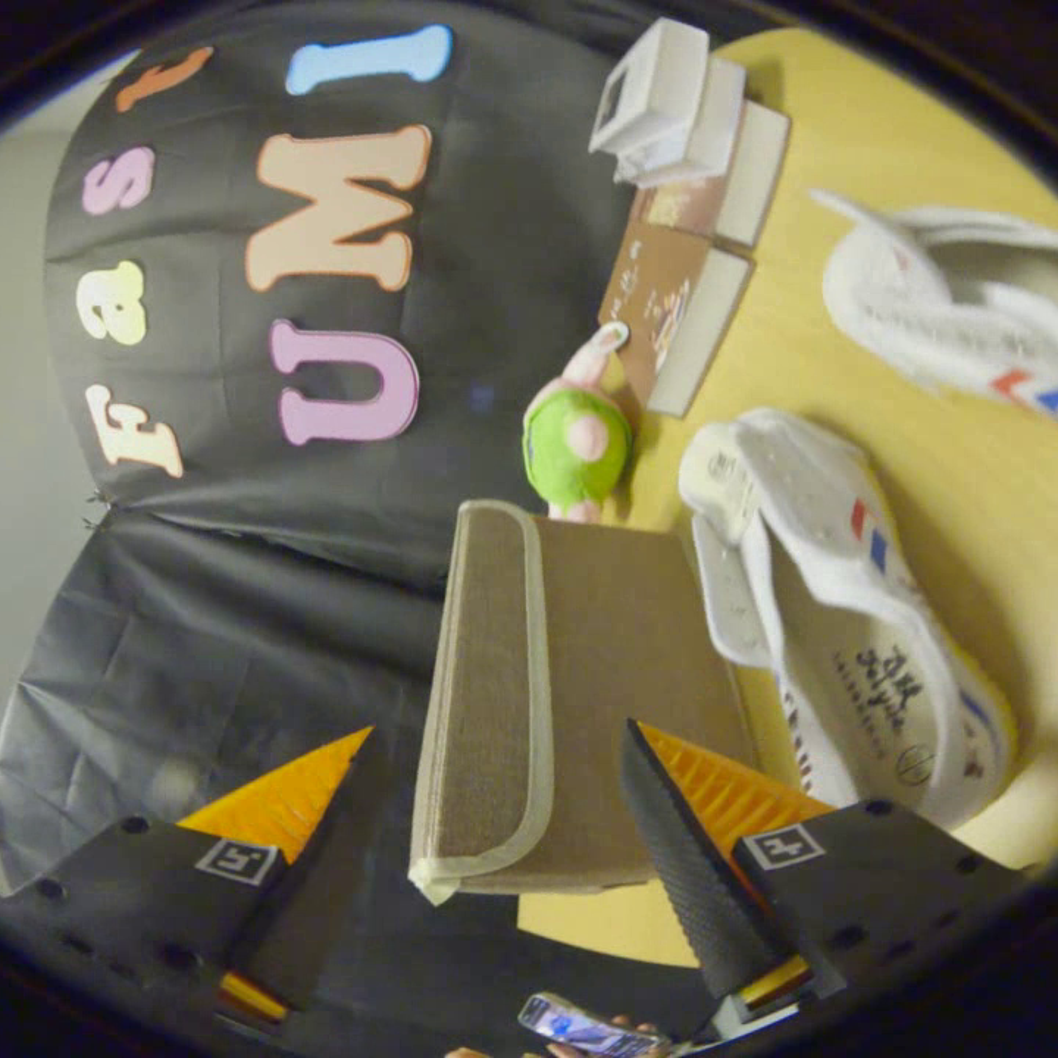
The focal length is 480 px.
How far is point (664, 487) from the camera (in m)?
0.410
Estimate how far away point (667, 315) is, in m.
0.337
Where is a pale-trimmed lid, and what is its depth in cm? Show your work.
Pixel: (487, 691)
Edges: (430, 698), (550, 710)
Span in pixels = sqrt((550 - 430)**2 + (710 - 698)**2) = 121 px
Physical span ~ 5.3 cm
Distance from the camera = focal length * physical span / span in pixels = 480 * 5.3 / 121 = 21.0 cm
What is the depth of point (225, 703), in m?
0.904
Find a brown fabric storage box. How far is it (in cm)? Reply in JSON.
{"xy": [626, 647], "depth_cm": 24.7}
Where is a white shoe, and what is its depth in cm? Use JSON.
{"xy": [847, 617], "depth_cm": 14.5}
